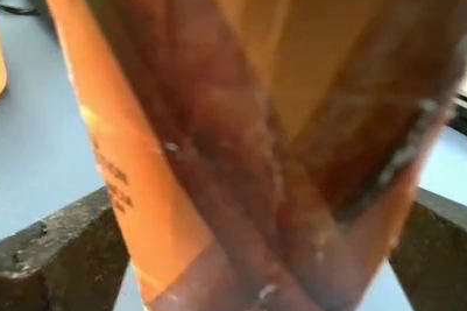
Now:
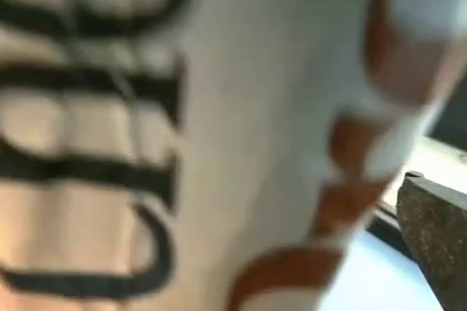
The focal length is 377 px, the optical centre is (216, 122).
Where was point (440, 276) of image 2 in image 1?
on the gripper
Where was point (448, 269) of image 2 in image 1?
on the gripper
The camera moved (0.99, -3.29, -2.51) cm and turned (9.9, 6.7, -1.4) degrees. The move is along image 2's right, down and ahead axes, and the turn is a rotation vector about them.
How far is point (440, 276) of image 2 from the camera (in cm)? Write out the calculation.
In image 1: it moves with the camera, so can't triangulate
Depth by eye ≈ 8.6 cm
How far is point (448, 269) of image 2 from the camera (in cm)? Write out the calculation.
In image 1: it moves with the camera, so can't triangulate
Depth by eye ≈ 8.3 cm
